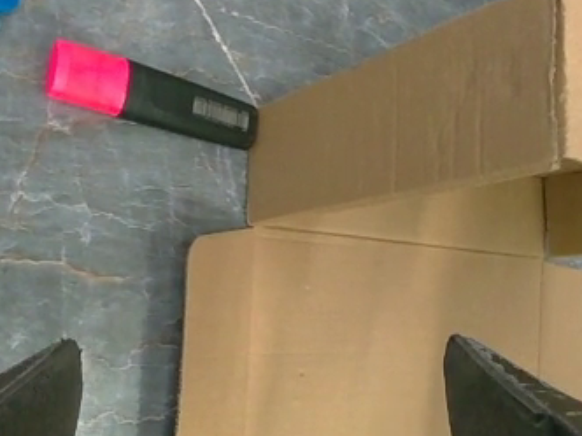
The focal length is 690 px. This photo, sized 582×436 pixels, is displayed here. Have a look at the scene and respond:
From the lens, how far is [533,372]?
0.492 m

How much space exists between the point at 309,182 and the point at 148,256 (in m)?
0.085

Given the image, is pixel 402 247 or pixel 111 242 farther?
pixel 402 247

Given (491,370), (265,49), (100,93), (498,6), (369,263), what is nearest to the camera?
(491,370)

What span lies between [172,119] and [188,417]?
0.144m

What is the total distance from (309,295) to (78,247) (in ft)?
0.434

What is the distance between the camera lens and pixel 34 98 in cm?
30.2

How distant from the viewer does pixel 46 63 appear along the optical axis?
1.007 ft

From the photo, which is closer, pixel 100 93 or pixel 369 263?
pixel 100 93

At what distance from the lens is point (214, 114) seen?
33.9cm

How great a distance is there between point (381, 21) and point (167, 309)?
221mm

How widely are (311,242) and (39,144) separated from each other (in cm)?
15.4

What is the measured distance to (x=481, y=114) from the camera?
0.241 meters

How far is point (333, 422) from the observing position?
38.5 centimetres

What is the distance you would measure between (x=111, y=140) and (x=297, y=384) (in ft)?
0.533

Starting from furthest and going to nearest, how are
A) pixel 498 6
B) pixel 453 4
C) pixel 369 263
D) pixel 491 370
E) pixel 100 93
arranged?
1. pixel 453 4
2. pixel 369 263
3. pixel 100 93
4. pixel 498 6
5. pixel 491 370

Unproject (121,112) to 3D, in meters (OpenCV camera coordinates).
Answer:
(-0.077, -0.047, 0.314)

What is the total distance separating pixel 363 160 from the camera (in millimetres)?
289

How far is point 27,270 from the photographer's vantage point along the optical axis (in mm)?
295

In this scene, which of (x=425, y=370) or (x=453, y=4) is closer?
(x=425, y=370)

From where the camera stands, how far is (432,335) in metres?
0.434

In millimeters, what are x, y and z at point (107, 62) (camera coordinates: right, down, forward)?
(-81, -68, 306)

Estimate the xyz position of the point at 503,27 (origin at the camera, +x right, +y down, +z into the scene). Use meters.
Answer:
(0.072, -0.064, 0.239)
